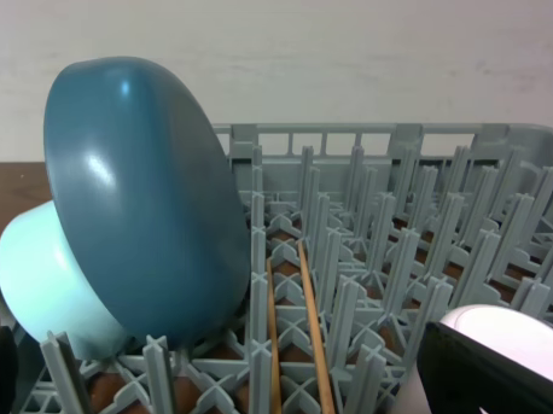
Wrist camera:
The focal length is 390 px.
Operator: Is the pink cup at (519,337) inside 21 centimeters of the manipulator's finger tips? Return JSON.
Robot: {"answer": true}
Operator: left or right for the light-blue cup at (52,301)
Return JSON.
Robot: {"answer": "left"}
Operator: Approach-axis distance from fingertips to the light-blue cup at (52,301), please. Use centimetres. Return JSON.
Robot: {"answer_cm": 11.1}
